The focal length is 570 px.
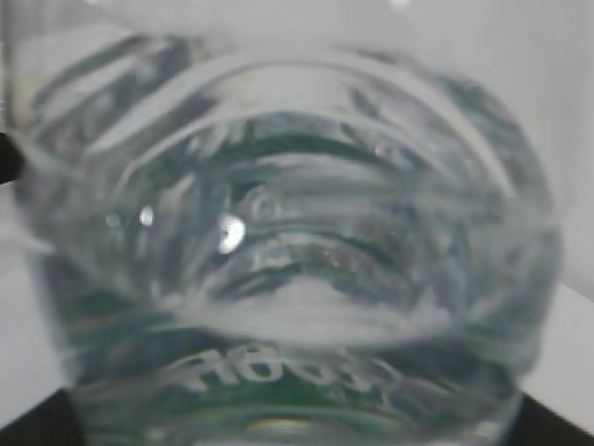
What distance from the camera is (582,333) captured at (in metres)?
0.463

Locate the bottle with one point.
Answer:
(284, 239)

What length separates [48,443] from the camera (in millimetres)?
70

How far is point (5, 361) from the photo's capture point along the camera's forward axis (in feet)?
1.252

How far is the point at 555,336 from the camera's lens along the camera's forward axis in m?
0.456

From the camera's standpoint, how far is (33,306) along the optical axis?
1.383 feet

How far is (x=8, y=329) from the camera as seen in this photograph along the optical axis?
1.320ft

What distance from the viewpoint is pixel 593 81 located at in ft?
1.322
